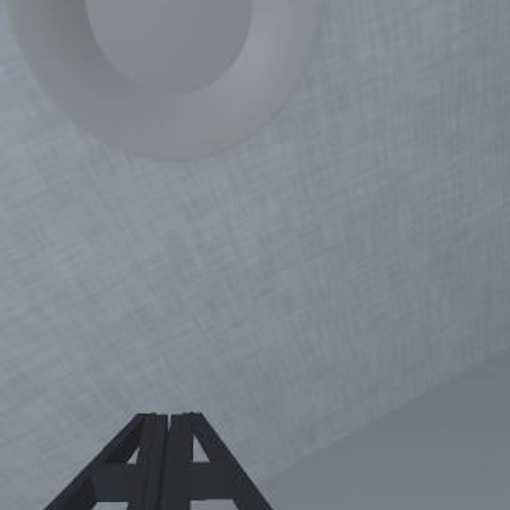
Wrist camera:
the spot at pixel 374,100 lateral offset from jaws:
Right 0.105 m.
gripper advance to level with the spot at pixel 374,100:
0.213 m.
